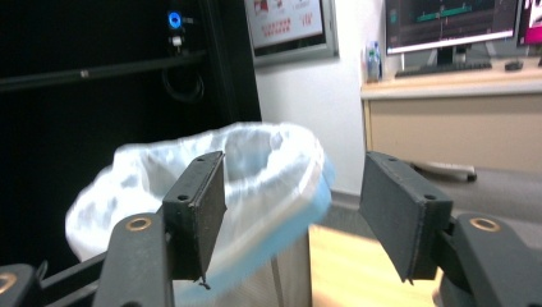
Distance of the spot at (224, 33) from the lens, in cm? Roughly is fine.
About 157 cm.

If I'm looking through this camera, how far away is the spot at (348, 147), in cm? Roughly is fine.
166 cm, roughly.

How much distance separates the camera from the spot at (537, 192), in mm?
1555 mm from the camera.

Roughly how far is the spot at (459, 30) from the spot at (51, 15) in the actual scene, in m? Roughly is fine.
They're about 1.89 m apart.

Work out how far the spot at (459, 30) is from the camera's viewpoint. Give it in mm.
Around 1443 mm.

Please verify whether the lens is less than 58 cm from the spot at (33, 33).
no

